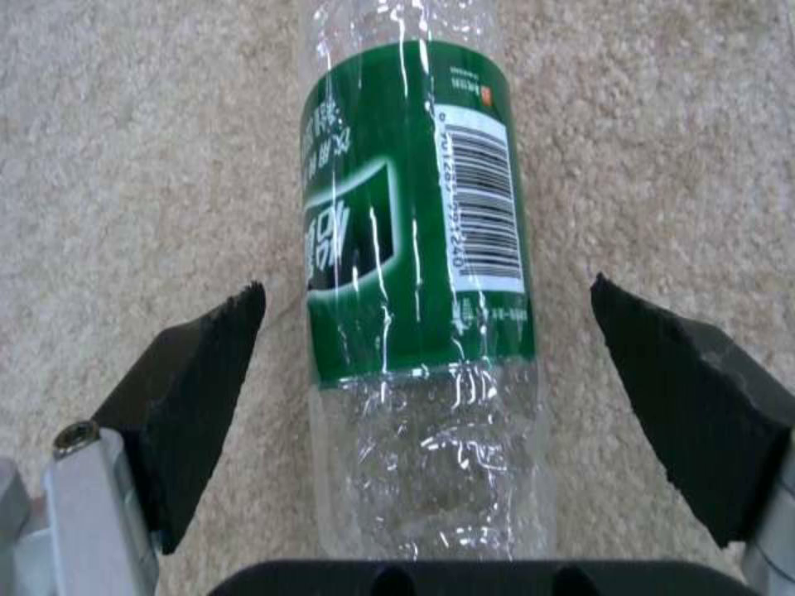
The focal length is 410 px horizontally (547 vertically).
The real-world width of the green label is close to 5 centimetres.
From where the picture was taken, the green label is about 8 centimetres away.
